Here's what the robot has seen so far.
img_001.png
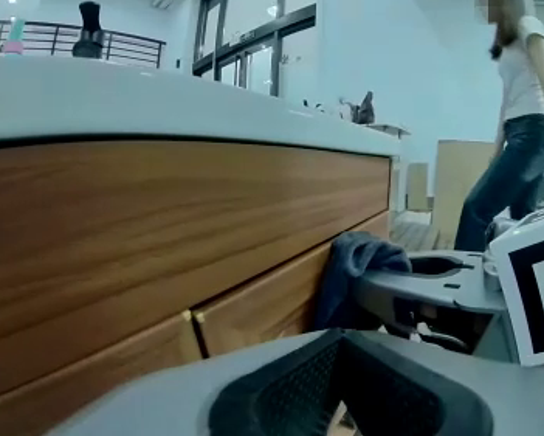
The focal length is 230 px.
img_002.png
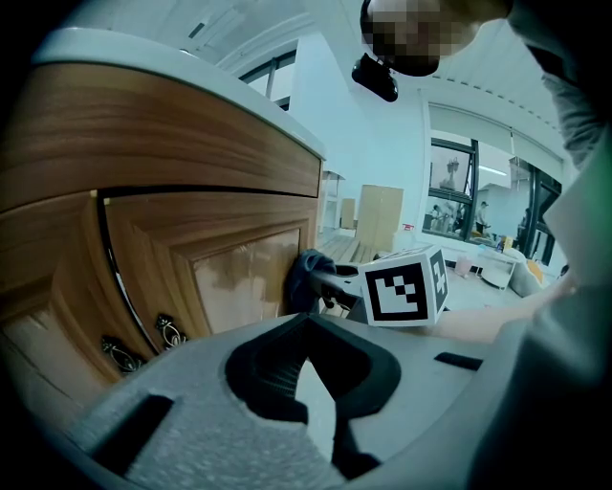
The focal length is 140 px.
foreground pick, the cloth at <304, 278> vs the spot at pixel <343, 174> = cloth at <304, 278>
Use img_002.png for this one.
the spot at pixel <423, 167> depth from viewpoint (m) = 1.6
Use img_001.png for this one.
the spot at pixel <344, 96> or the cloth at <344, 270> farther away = spot at pixel <344, 96>
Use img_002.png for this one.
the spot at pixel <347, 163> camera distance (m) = 2.0
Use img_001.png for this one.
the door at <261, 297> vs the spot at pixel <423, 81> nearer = door at <261, 297>
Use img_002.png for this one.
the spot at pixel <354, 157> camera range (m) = 2.0
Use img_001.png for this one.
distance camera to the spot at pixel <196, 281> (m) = 0.1
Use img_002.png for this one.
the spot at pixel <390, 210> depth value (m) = 1.9
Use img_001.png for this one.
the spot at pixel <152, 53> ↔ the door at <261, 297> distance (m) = 6.6
